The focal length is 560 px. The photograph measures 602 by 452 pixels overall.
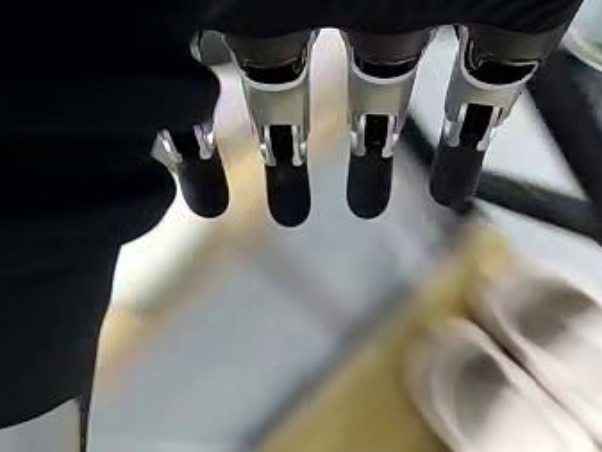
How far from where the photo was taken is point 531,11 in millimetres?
85

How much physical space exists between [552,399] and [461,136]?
0.407 m

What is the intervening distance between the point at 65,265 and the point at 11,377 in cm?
1.4

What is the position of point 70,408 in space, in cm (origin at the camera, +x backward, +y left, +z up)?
(-6.7, 2.8, -2.2)

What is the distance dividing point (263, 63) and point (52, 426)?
0.090 m

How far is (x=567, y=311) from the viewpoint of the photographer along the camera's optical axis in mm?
488

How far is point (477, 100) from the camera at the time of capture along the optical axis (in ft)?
0.438

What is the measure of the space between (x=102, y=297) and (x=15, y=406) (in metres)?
0.015

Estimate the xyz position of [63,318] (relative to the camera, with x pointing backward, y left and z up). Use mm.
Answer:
(-62, 25, -10)

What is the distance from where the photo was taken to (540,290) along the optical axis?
20.26 inches

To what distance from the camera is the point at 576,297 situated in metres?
0.485

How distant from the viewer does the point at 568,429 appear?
0.446m

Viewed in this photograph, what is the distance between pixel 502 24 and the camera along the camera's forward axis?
89 mm

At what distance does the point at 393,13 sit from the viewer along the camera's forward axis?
0.271ft

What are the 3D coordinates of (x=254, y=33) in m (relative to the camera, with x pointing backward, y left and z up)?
(-0.087, 0.006, 0.027)

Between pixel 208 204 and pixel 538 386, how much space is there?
1.367 feet

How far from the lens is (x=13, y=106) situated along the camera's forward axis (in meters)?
0.050
